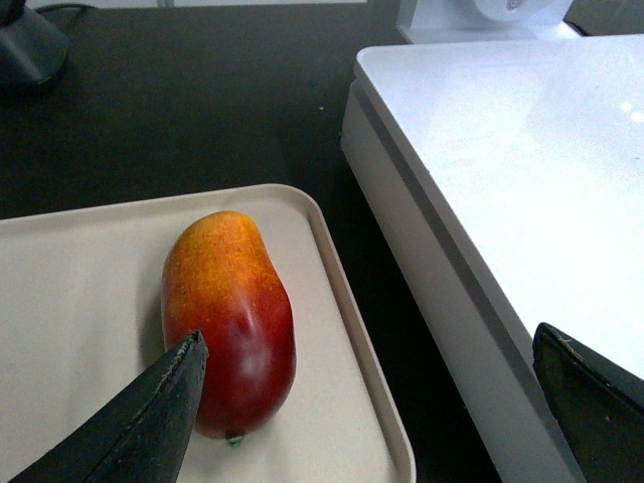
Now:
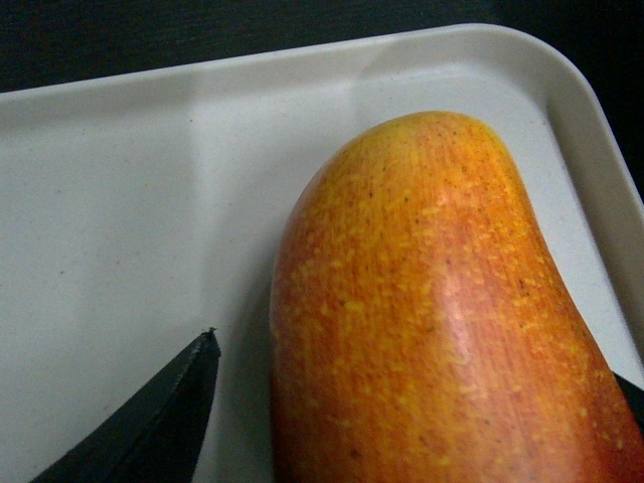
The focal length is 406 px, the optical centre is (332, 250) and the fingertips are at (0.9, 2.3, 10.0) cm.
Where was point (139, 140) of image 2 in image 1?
[112, 233]
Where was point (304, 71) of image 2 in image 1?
[194, 203]
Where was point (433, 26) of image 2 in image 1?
[251, 185]
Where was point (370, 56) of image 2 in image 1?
[225, 197]
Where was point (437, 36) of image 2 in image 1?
[253, 189]
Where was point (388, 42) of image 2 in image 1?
[232, 191]
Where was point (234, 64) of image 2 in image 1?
[161, 201]
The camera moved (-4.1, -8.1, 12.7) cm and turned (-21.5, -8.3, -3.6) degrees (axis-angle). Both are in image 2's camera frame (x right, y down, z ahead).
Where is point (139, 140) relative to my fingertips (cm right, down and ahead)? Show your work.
Same point in image 1: (112, 233)
Lens distortion: small
With the camera's turn undone = (112, 233) rotated by (21.5, 8.3, 3.6) degrees = (173, 64)
Parallax in y = 64 - 140 = -76 px
Pixels from centre = 64 - 250 = -186 px
Depth = (focal length * move down - pixels from centre * move ahead) / parallax = (406 * (-8.1) - (-186) * 12.7) / (-76) = (-3288.6 - (-2362.2)) / (-76) = -926.4 / (-76) = 12.2 cm
Right of the camera = (x - centre x) * depth / focal length = (139 - 332) * 12.2 / 406 = -5.8 cm
Down from the camera = (y - centre y) * depth / focal length = (140 - 250) * 12.2 / 406 = -3.3 cm
Offset = (right, down, depth) - fingertips = (-5.8, -3.3, 12.2) - (0.9, 2.3, 10.0) = (-6.7, -5.6, 2.2) cm
Between the fingers? no
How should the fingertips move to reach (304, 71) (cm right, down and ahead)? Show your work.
Same point in image 1: (194, 203)
Lens distortion: small
With the camera's turn undone = (194, 203) rotated by (21.5, 8.3, 3.6) degrees = (253, 31)
Parallax in x = 253 - 304 = -51 px
Pixels from centre = 253 - 332 = -79 px
Depth = (focal length * move right - pixels from centre * move ahead) / parallax = (406 * (-4.1) - (-79) * 12.7) / (-51) = (-1664.6 - (-1003.3)) / (-51) = -661.3 / (-51) = 13.0 cm
Right of the camera = (x - centre x) * depth / focal length = (304 - 332) * 13.0 / 406 = -0.9 cm
Down from the camera = (y - centre y) * depth / focal length = (71 - 250) * 13.0 / 406 = -5.7 cm
Offset = (right, down, depth) - fingertips = (-0.9, -5.7, 13.0) - (0.9, 2.3, 10.0) = (-1.8, -8.0, 3.0) cm
Between the fingers? no
